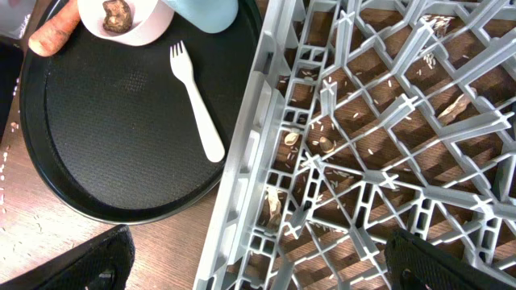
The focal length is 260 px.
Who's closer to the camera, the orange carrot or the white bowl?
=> The white bowl.
